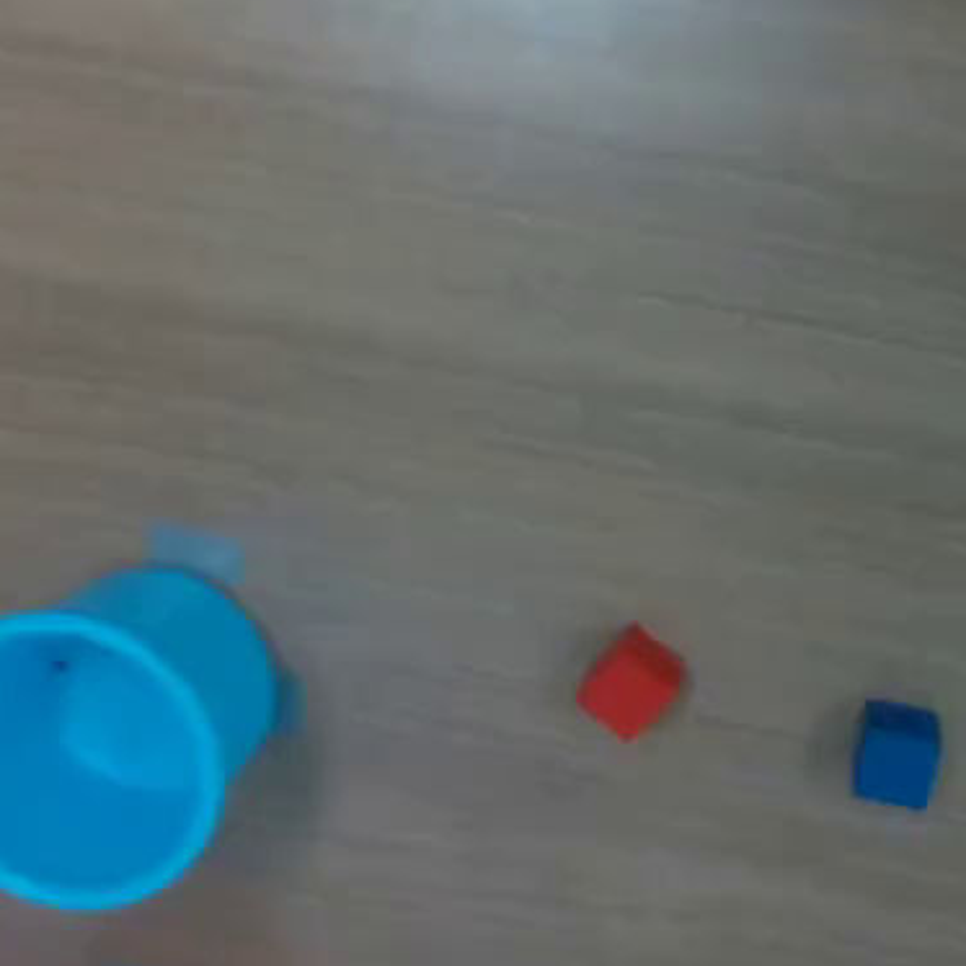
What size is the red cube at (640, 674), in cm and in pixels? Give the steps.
Real size: about 3.3 cm
Opposite edges: (600, 722), (663, 647)
Size in the image = sqrt((663 - 600)^2 + (722 - 647)^2) = 98 px
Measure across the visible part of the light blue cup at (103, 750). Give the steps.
Real size: about 9.5 cm
Opposite edges: (48, 610), (159, 889)
Size in the image = sqrt((159 - 48)^2 + (889 - 610)^2) = 300 px
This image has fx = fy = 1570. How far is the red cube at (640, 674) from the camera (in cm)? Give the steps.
Distance = focal length * real size / size in the image = 1570 * 3.3 / 98 = 52.9 cm
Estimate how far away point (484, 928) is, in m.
0.58
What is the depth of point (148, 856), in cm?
51.8
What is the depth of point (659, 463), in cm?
53.0
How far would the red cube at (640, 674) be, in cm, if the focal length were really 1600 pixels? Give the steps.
Distance = focal length * real size / size in the image = 1600 * 3.3 / 98 = 53.9 cm
